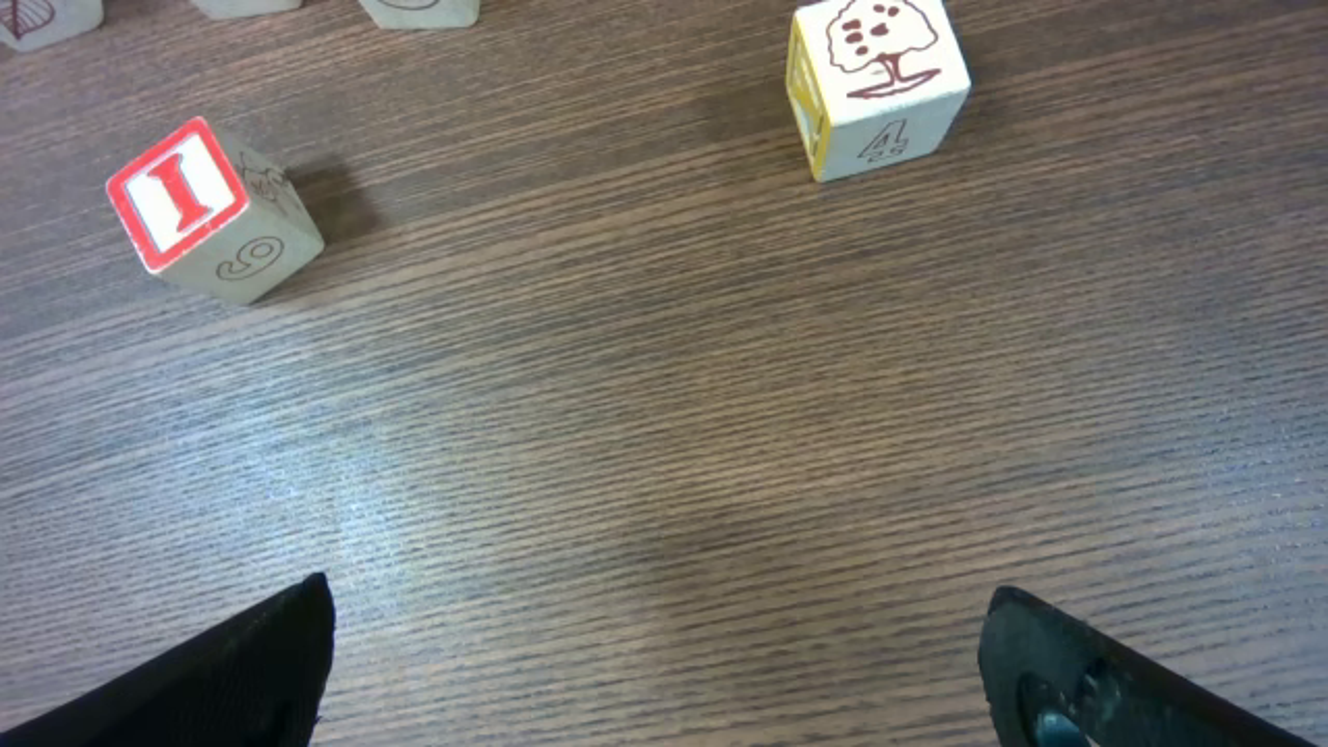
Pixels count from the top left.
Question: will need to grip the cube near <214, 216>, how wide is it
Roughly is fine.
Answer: 4 cm

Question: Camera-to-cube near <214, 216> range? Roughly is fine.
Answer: 16 cm

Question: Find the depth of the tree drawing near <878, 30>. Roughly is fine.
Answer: 14 cm

